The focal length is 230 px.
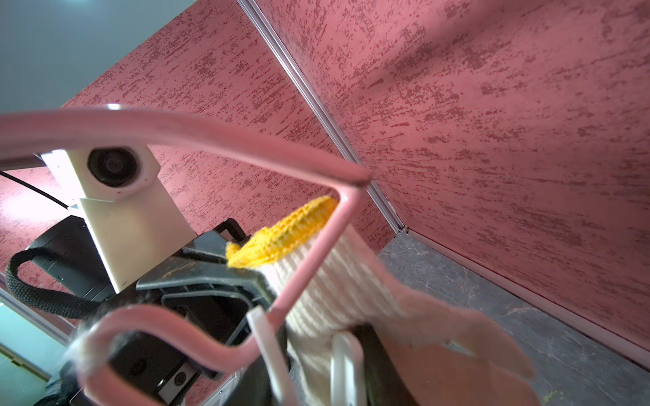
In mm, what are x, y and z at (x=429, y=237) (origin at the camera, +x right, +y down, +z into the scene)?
(356, 119, 749)

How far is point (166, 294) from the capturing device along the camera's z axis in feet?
0.362

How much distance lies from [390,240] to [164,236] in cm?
87.0

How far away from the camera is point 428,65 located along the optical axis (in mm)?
298

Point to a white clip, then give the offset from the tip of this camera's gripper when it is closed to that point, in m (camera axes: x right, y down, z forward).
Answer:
[346,365], offset (0.007, -0.004, -0.027)

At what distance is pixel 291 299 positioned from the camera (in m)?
0.071

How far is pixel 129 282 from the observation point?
13.3 centimetres

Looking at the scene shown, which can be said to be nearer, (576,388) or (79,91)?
(576,388)

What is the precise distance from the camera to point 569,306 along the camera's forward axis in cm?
38.8

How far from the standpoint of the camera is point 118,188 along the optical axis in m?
0.118

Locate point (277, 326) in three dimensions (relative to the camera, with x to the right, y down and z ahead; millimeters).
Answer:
(-13, 37, 71)

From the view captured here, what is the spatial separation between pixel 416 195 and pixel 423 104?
0.975ft

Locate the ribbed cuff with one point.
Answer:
[317, 281]

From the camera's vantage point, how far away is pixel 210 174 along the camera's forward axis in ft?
2.408

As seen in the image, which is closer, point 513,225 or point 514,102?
point 514,102

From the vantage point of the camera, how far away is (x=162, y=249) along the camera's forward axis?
14.7cm

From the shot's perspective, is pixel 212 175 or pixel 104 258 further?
pixel 212 175

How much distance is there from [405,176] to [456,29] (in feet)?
1.224

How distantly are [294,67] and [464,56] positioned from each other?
1.888ft
